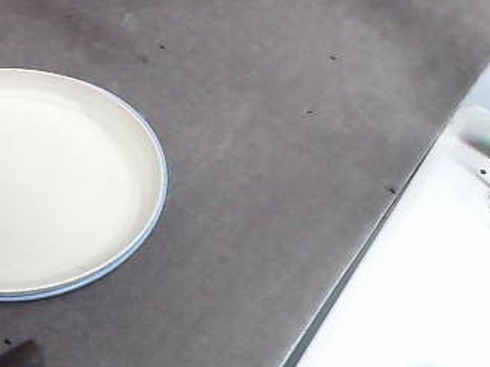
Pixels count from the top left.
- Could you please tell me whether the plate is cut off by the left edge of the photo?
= Yes, the plate is cut off by the left edge.
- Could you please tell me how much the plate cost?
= I can't tell from the photo.
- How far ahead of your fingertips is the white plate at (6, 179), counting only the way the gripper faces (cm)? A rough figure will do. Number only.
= 37
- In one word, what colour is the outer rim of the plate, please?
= Blue
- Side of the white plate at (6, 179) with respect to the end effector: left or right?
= left
